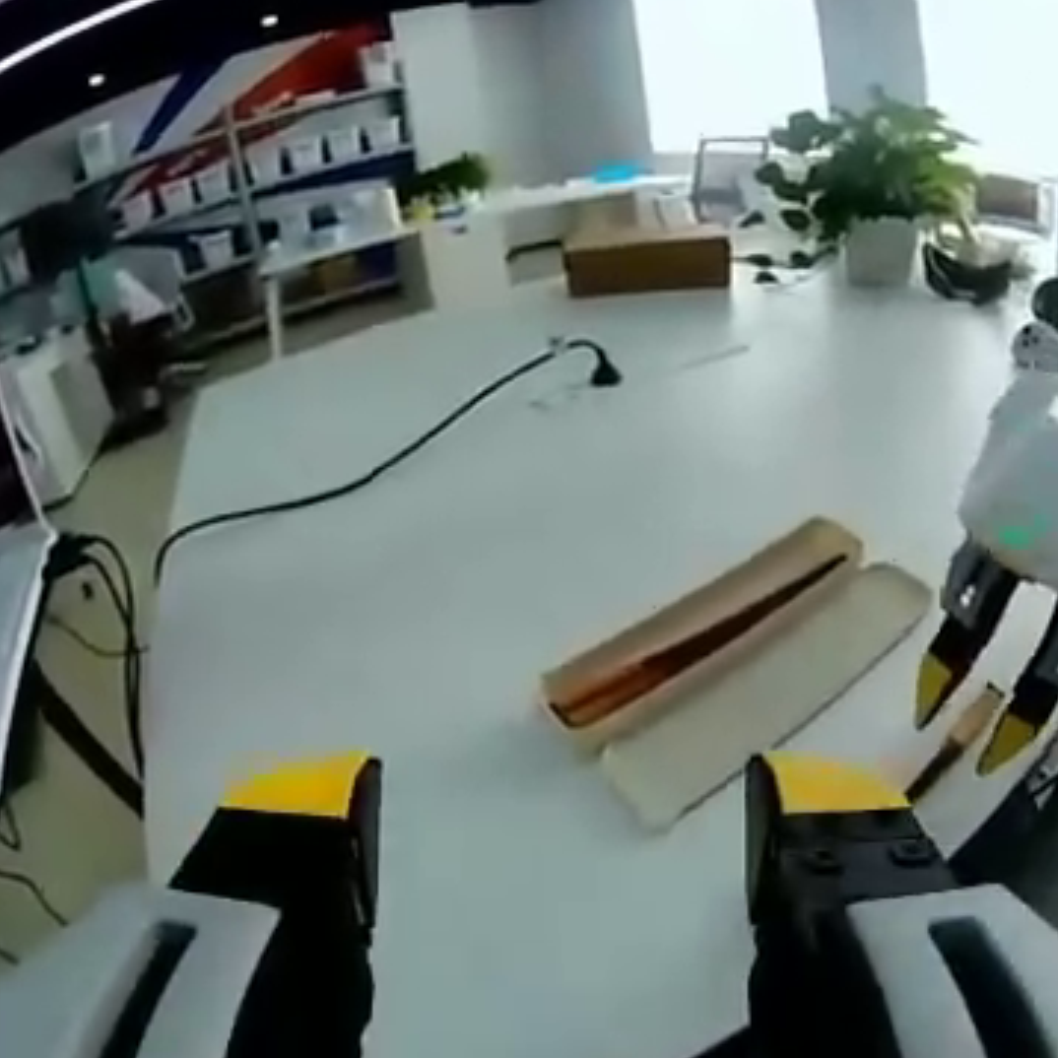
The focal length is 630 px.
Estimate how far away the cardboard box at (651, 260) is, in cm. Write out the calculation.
Real size ≈ 29.6 cm
Endpoints: (565, 260), (731, 260)
Apparent size = 731 - 565 = 166 px
Depth = focal length · real size / apparent size = 630 · 29.6 / 166 = 112.3 cm
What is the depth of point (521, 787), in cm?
29.8
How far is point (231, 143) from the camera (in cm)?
411.4
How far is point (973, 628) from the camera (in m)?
0.247
